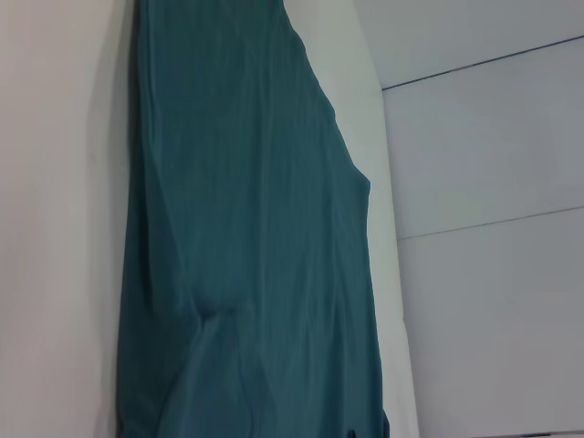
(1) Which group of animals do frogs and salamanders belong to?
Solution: Frogs and salamanders are amphibians.
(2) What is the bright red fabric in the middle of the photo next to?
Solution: The fabric is dark teal, not red; it's next to pale surfaces.
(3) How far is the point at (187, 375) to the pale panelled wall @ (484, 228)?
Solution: approx. 90.9 centimeters
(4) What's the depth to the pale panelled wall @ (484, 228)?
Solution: approx. 104.3 centimeters
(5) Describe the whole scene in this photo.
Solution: A large piece of dark teal fabric with soft folds fills the middle of the view. Plain pale surfaces lie on either side, and the one on the right is divided by thin dark seams.
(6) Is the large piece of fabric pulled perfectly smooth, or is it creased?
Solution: Creased, with loose folds
